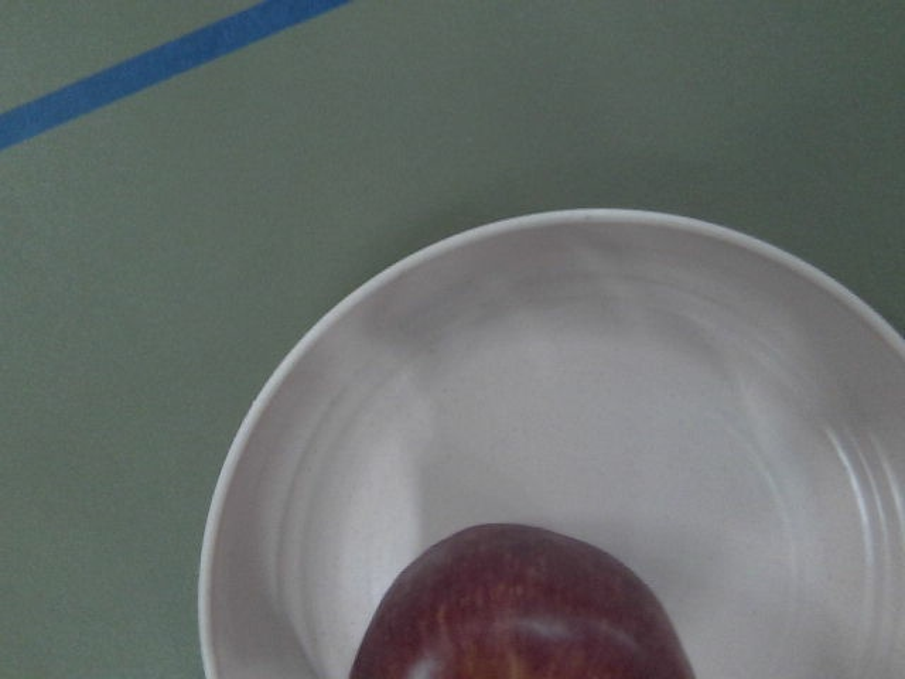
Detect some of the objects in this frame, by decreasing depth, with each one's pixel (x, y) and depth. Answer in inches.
blue tape strip: [222, 37]; 7.5 in
white plate: [696, 403]; 7.1 in
red apple: [484, 601]; 5.1 in

